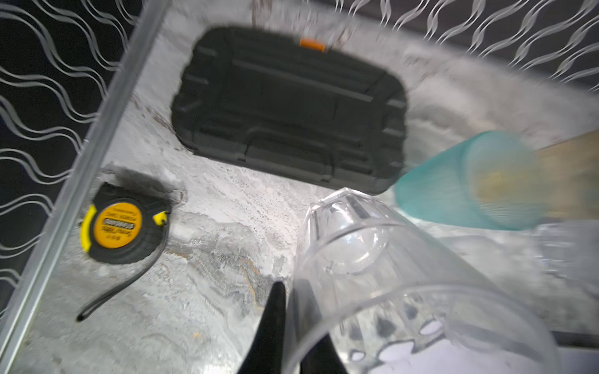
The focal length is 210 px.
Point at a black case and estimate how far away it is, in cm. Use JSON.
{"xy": [288, 106], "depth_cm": 21.7}
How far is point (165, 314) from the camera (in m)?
0.225
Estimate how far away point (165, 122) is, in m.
0.267
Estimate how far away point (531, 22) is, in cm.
31.9
